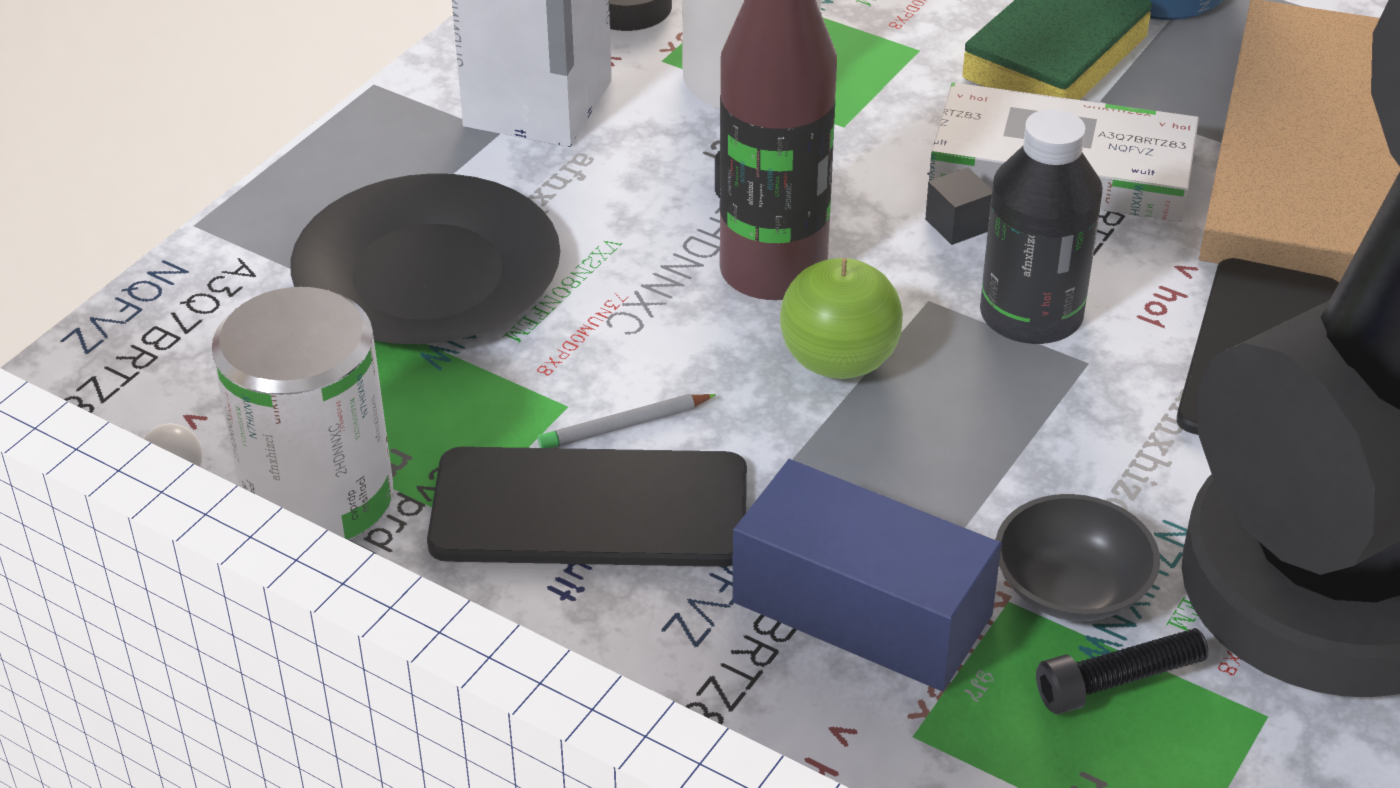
<question>what depth is the bowl near (1077,556) at
A: 1.1 m
B: 0.6 m</question>
<answer>A</answer>
<question>Could you figure out which of the phone near (587,506) and the box near (1114,145) is farther away?
A: the box
B: the phone</question>
<answer>A</answer>
<question>camera to the plate near (430,255) distance pls
A: 1.3 m
B: 0.1 m
C: 0.3 m
D: 0.6 m</question>
<answer>A</answer>
